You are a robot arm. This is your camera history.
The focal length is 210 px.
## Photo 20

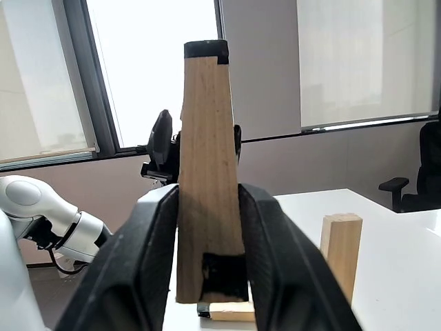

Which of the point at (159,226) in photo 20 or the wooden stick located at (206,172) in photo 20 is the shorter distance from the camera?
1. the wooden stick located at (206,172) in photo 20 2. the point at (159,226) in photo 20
2
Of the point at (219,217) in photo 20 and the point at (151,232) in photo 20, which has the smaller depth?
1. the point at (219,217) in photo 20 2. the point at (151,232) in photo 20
2
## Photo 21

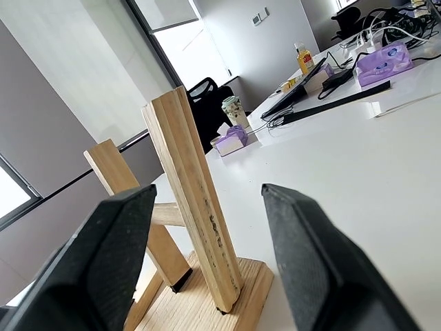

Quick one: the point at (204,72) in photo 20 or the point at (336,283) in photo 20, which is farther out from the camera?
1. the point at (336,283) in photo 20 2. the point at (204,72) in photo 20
2
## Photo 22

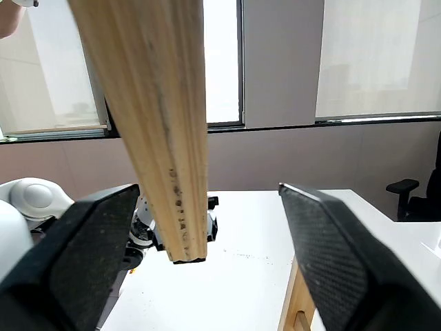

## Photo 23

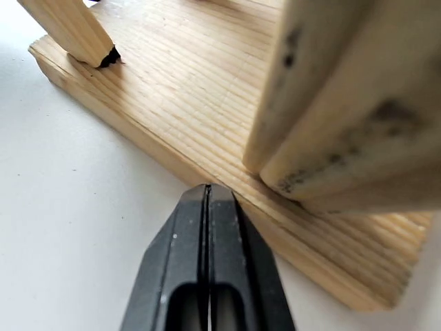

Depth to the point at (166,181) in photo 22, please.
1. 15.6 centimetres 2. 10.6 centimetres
2
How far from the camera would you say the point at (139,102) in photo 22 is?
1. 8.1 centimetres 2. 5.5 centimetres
1
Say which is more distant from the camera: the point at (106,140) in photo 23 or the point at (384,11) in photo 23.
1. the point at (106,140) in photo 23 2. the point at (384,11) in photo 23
1
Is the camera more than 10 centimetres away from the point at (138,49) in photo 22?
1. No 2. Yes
1
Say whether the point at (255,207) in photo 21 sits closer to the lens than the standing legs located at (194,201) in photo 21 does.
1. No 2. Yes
1
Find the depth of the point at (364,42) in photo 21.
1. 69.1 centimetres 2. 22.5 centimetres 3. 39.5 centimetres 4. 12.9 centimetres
1
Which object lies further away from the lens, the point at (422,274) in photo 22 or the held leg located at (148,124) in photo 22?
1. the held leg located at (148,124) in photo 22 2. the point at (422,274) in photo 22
2
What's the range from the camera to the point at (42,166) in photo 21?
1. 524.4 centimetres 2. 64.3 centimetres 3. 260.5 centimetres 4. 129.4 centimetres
4
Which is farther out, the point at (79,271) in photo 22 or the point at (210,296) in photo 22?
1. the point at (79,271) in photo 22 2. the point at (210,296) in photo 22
2
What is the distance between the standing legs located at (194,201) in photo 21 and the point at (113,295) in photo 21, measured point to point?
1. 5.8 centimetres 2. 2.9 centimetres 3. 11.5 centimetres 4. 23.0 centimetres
3
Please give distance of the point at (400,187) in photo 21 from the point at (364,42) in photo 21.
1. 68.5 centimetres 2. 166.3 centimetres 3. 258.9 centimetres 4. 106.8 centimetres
1
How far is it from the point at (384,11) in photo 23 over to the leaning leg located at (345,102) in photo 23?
1.5 centimetres
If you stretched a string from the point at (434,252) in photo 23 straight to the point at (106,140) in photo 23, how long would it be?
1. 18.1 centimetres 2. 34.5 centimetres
1
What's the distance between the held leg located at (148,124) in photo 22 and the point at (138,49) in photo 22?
2.8 centimetres
